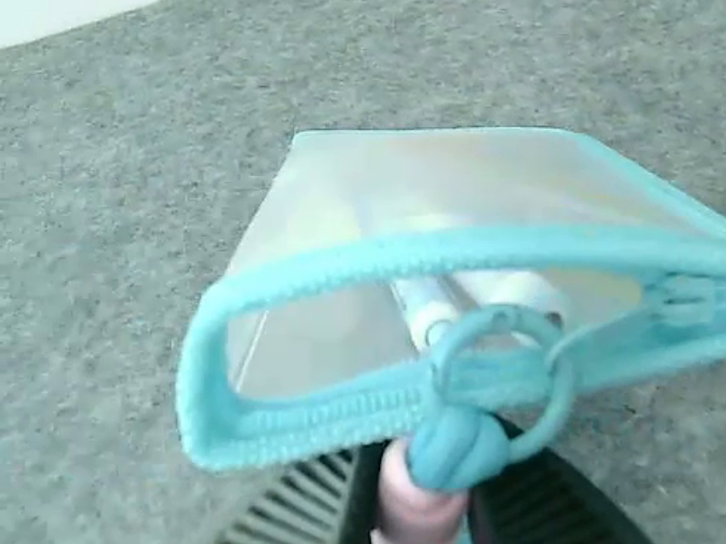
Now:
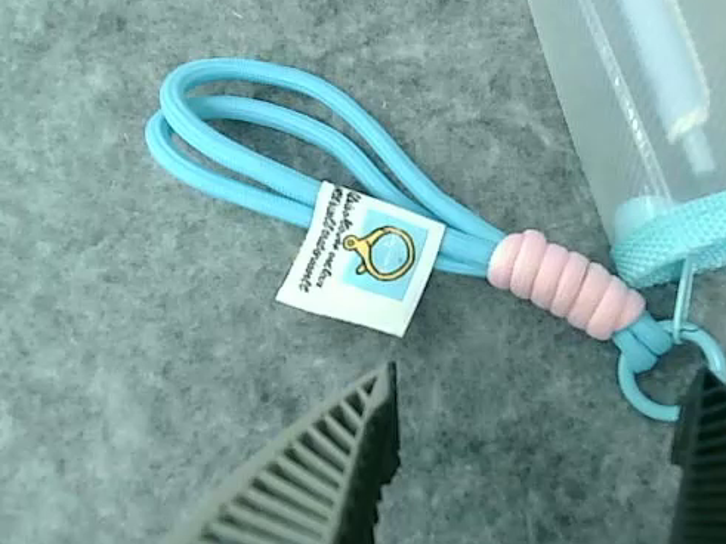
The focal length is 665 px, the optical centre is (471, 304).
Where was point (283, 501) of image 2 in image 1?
on the gripper
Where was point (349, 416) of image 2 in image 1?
on the gripper
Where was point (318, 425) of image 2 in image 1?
on the gripper
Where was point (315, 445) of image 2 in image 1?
on the gripper
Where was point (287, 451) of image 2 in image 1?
on the gripper
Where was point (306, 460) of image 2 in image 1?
on the gripper
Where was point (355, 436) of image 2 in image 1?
on the gripper
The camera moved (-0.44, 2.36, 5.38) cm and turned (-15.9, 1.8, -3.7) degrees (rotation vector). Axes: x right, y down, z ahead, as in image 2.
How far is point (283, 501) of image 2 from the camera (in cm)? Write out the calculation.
Same point in image 1: it moves with the camera, so can't triangulate
Depth ≈ 9.7 cm
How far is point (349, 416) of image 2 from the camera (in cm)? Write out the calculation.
Same point in image 1: it moves with the camera, so can't triangulate
Depth ≈ 11.7 cm
